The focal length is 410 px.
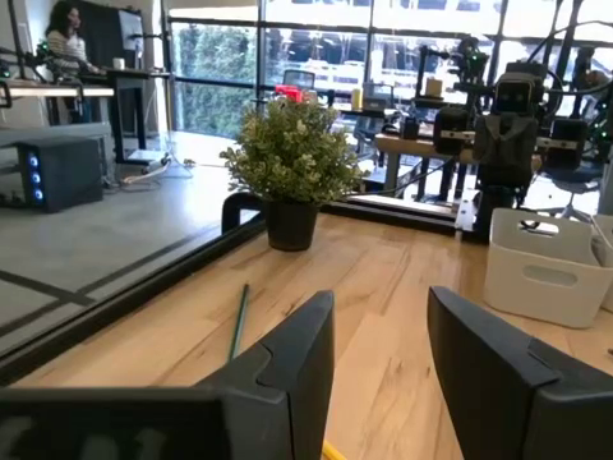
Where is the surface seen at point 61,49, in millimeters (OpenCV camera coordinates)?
(-2154, -1599, 3842)

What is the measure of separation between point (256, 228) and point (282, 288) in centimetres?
19.2

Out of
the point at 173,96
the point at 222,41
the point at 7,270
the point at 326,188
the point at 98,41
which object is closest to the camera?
the point at 326,188

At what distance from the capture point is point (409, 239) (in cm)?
70.2

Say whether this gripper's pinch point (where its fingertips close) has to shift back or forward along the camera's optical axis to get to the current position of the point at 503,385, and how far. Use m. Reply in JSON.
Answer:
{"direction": "back", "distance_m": 0.045}

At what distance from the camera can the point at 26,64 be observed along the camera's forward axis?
3.573m

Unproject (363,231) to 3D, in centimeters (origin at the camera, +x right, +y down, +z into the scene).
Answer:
(10.1, 0.3, 72.6)

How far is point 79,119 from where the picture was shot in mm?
3984

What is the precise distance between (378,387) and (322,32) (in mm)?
4117

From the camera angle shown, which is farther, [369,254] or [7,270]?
[7,270]

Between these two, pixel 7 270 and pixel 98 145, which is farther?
pixel 98 145

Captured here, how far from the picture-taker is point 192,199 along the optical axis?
13.219 ft

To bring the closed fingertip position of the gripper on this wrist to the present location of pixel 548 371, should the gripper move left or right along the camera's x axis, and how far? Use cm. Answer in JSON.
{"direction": "right", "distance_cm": 1.7}

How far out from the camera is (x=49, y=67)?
11.891ft

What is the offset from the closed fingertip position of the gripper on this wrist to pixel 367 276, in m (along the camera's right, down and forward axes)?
(0.064, 0.043, 0.451)

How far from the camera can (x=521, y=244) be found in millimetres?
616

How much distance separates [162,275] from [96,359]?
13.9 cm

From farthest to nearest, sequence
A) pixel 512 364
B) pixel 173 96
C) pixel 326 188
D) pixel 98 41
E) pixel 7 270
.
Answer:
pixel 173 96
pixel 98 41
pixel 7 270
pixel 326 188
pixel 512 364

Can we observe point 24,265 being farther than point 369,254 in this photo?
Yes

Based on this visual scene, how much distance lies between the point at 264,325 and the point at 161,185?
422.1 cm

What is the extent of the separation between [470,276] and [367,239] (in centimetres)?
18.5

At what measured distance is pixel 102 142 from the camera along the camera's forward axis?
3.996 m

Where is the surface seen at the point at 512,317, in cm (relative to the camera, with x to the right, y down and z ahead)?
(24.6, 10.4, 47.1)

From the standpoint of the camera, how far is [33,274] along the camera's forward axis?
2518mm

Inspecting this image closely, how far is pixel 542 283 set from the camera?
448mm

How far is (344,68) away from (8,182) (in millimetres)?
3199

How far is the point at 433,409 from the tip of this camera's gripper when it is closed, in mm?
272
